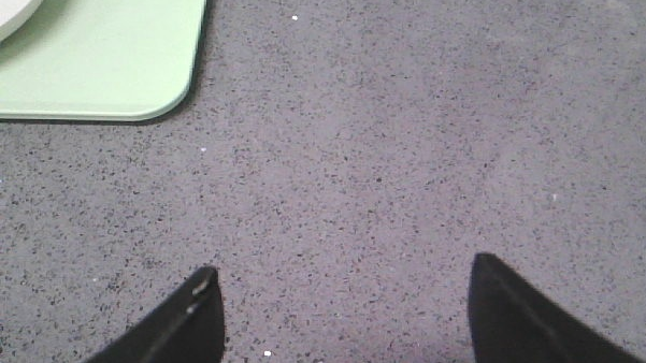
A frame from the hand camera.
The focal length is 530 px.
Q: How far off are the gripper fingertips from the tray @ (105,49)? Use a full sentence.
A: The separation between the fingertips and the tray @ (105,49) measures 34.8 cm.
